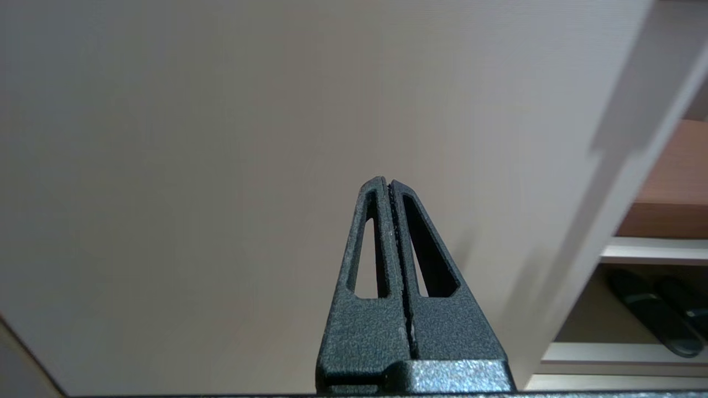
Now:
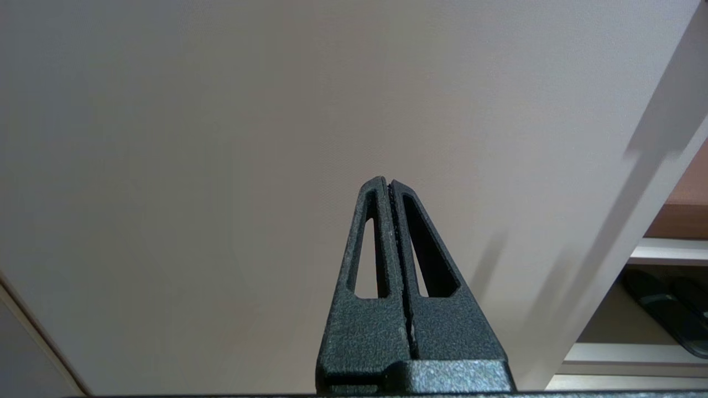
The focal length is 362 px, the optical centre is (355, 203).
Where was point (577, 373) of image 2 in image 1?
[558, 373]
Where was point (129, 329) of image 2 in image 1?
[101, 328]
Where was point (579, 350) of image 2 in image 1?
[558, 350]
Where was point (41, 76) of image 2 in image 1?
out of view
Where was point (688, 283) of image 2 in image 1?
[672, 282]
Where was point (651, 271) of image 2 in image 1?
[636, 271]
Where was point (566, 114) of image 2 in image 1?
[527, 111]
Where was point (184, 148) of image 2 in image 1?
[145, 147]
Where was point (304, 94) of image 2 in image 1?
[262, 91]
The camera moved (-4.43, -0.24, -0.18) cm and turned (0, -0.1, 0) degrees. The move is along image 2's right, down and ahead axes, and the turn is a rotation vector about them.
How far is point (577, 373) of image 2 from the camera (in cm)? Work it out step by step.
Match in image 1: (558, 373)
Lens distortion: small
With the camera's turn undone = (558, 373) rotated by (0, 0.1, 0) degrees = (559, 373)
Parallax in x = 559 − 577 = -18 px
Pixels from centre = 559 − 355 = 204 px
Depth = (focal length × move right − pixels from centre × move ahead) ÷ parallax = (362 × (-4.43) − 204 × (-0.18)) ÷ (-18) = (-1603.66 − (-36.72)) ÷ (-18) = -1566.94 ÷ (-18) = 87.1 cm
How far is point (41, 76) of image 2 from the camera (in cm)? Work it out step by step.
Match in image 1: out of view, so can't triangulate
Depth by eye ≈ 36.9 cm
